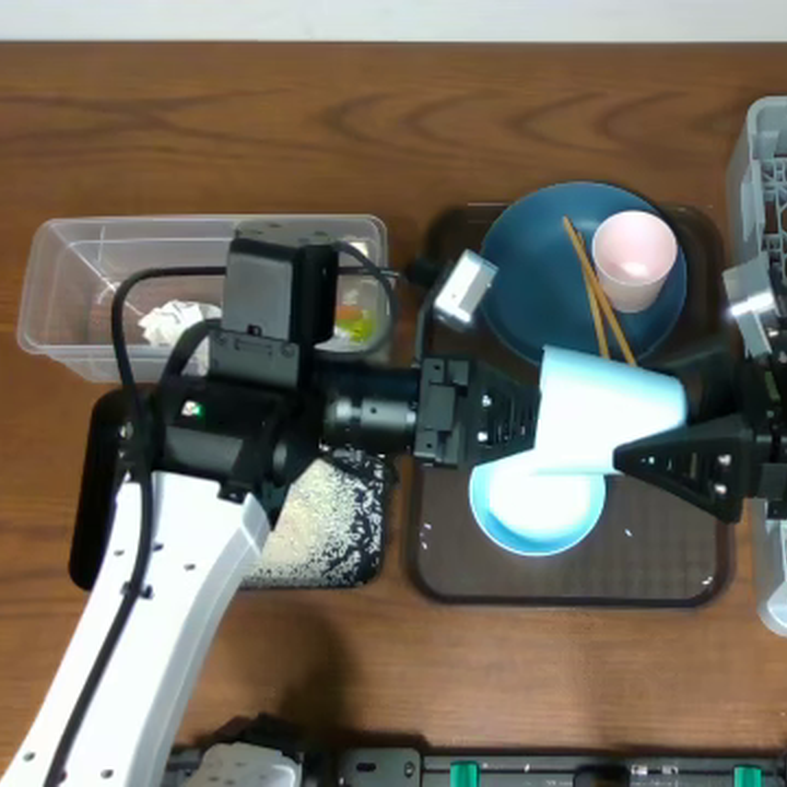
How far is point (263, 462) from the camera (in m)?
0.492
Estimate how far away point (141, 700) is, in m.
0.428
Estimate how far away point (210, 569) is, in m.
0.466
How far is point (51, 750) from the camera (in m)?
0.414
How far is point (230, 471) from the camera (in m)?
0.483
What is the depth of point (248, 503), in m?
0.482
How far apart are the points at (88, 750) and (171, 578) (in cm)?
7.9
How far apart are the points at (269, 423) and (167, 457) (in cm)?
5.1
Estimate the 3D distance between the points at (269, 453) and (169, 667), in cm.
11.2
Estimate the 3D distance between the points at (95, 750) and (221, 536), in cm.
10.4
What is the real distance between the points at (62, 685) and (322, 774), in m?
0.308
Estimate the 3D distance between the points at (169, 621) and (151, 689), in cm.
3.0
